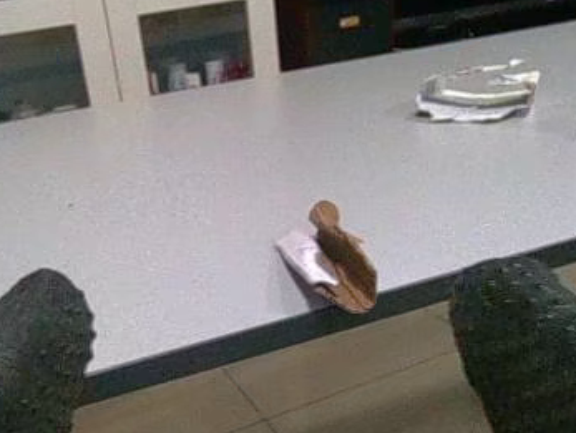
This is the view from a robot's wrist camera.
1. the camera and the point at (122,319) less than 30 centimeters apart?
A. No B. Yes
A. No
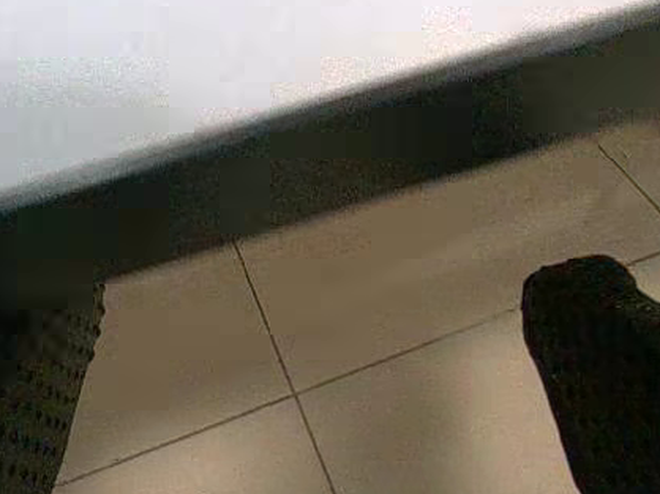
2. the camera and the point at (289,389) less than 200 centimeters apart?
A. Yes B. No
A. Yes
